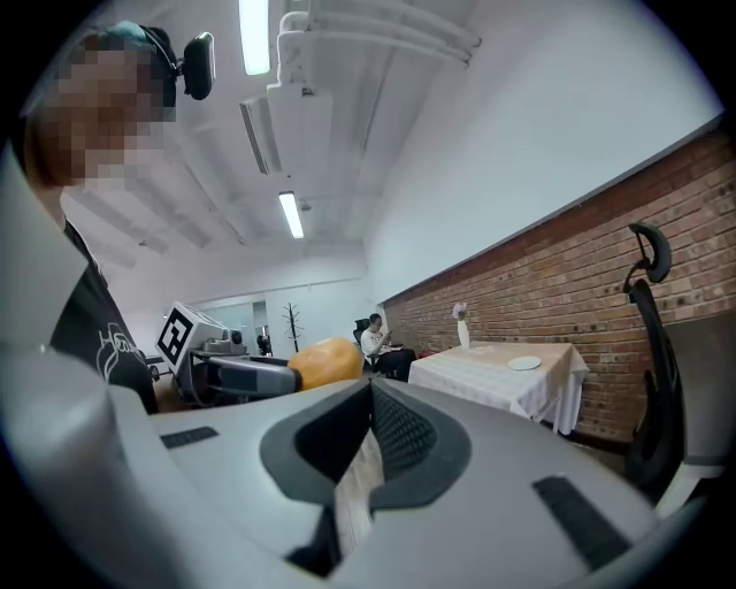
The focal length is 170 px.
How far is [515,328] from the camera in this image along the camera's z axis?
1069 mm

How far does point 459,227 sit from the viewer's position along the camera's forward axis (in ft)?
4.393

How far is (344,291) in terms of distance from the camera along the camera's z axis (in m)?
4.121

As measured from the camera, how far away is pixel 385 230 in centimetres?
295.0

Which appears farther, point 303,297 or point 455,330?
point 303,297

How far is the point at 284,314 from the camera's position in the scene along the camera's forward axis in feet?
12.152

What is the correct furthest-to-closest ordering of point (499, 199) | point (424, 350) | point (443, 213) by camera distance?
point (424, 350), point (443, 213), point (499, 199)

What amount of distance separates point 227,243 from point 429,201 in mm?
4853

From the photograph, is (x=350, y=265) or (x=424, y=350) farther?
(x=350, y=265)

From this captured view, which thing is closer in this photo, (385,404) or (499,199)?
(385,404)

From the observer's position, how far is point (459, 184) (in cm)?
122.5

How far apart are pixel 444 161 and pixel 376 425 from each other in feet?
6.227

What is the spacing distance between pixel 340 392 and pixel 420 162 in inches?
88.51

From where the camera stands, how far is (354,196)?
2.881 m

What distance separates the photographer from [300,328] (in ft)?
12.124

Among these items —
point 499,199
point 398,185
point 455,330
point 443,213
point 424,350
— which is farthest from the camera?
point 424,350

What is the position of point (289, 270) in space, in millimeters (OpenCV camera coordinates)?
(-1937, -520, 3953)

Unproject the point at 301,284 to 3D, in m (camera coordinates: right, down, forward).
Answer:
(-1.598, -0.182, 3.942)

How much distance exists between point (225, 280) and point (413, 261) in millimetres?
4382

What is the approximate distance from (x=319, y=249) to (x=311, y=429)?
4.506 m

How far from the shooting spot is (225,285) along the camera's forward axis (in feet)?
11.748

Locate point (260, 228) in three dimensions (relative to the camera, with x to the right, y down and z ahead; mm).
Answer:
(-2514, -1480, 3491)

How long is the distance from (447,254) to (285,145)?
197.2 cm
